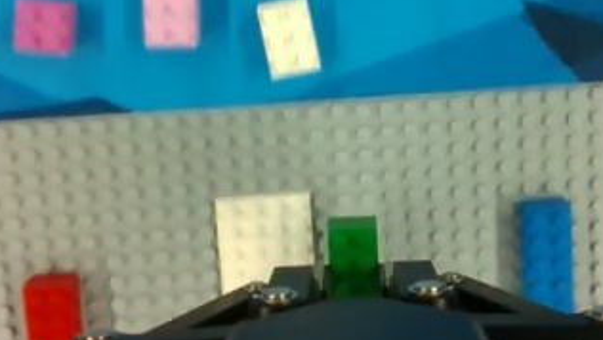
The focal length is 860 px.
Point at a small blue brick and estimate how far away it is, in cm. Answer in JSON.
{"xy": [548, 260], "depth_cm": 29.2}
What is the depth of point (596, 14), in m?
0.287
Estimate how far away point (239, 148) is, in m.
0.291
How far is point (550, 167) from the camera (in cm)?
29.5
